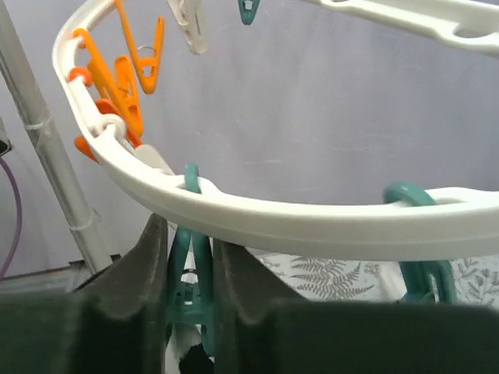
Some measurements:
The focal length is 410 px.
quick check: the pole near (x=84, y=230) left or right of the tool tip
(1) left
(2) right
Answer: 1
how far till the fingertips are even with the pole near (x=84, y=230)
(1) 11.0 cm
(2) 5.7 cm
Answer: 1
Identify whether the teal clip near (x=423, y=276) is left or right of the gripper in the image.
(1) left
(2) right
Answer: 2
